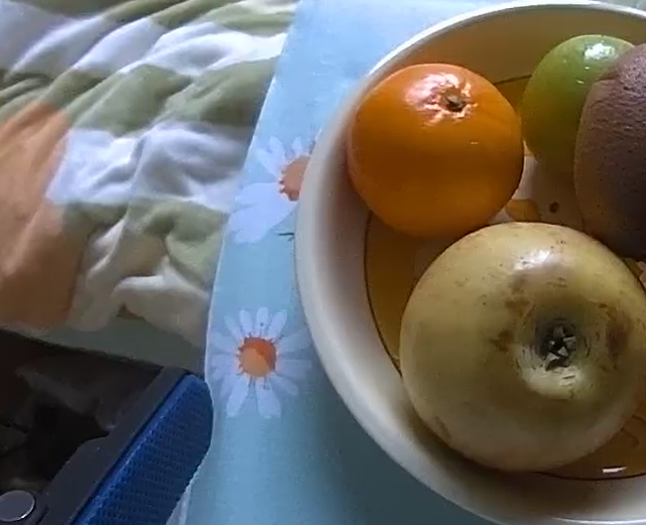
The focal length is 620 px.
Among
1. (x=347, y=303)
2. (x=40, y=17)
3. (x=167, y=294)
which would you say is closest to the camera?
(x=347, y=303)

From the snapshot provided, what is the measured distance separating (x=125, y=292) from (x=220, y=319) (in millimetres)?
288

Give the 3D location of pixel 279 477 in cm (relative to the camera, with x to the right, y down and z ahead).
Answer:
(-1.7, 7.1, 19.9)

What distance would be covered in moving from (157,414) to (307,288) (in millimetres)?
89

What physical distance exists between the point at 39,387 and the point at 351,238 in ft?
2.147

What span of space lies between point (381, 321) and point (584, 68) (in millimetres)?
108

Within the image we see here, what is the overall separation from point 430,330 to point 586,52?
0.108 metres

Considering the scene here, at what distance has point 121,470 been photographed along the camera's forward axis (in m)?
0.089

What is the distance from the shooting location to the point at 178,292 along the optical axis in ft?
1.434

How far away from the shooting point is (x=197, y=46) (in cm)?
53.2

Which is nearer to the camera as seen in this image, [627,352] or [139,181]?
[627,352]

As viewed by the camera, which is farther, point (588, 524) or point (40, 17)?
point (40, 17)

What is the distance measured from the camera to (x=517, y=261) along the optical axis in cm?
14.6

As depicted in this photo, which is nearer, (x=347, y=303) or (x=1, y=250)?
(x=347, y=303)

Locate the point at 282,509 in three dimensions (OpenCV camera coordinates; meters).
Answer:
(-0.017, 0.081, 0.194)

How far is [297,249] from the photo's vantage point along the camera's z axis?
0.630ft

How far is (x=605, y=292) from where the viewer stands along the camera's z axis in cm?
13.9

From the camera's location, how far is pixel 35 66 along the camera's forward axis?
55.7cm

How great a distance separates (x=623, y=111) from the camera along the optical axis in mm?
148

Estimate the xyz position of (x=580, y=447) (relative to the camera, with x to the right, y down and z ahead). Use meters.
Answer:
(0.064, 0.049, 0.146)

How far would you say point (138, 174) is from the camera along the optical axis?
1.554 ft

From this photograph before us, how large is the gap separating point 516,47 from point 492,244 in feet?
0.366

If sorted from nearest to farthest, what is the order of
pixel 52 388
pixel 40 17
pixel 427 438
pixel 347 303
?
pixel 427 438, pixel 347 303, pixel 40 17, pixel 52 388
